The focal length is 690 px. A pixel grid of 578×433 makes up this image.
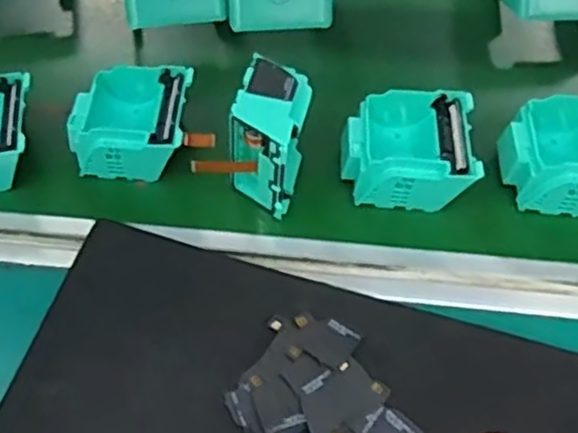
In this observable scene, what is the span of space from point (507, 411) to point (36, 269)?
0.278 m

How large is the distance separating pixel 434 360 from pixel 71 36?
0.391 m

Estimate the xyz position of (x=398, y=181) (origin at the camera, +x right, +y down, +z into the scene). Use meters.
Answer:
(0.068, -0.022, 0.439)

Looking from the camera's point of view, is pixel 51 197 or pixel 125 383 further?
pixel 51 197

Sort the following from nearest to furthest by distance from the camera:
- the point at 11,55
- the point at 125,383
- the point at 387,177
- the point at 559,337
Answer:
1. the point at 125,383
2. the point at 559,337
3. the point at 387,177
4. the point at 11,55

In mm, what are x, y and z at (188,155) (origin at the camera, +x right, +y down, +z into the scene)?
(-70, -42, 473)

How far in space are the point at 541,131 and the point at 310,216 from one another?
0.580 feet

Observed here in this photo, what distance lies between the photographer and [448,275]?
427 millimetres

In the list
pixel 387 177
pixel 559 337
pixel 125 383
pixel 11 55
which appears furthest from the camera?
pixel 11 55

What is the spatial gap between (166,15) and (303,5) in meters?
0.106

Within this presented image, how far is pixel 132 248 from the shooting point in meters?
0.411

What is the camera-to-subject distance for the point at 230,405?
0.356 meters

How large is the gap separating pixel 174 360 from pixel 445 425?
0.473ft

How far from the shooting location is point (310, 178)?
18.40 inches

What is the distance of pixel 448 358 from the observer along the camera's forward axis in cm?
37.9

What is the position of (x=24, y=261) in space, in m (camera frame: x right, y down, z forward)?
(-0.164, 0.028, 0.413)

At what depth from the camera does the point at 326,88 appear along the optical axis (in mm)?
511

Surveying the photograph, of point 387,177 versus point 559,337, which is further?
point 387,177

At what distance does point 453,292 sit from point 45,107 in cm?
32.3

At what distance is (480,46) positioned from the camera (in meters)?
0.549

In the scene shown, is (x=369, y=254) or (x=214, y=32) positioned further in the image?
(x=214, y=32)

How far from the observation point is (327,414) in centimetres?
35.7

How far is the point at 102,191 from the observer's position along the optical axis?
1.481 feet
